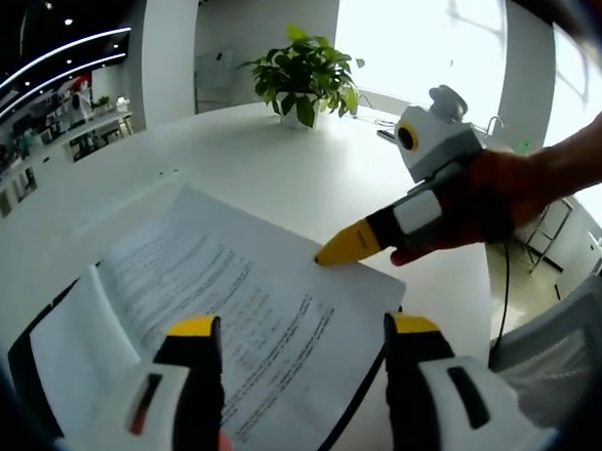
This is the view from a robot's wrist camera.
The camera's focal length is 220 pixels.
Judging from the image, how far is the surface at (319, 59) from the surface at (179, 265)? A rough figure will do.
About 0.68 m, straight-line.
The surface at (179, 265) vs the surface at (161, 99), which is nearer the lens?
That would be the surface at (179, 265).
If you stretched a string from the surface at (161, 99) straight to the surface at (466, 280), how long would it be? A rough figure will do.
About 2.95 m.
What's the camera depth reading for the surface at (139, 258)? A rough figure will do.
It's 0.20 m away.
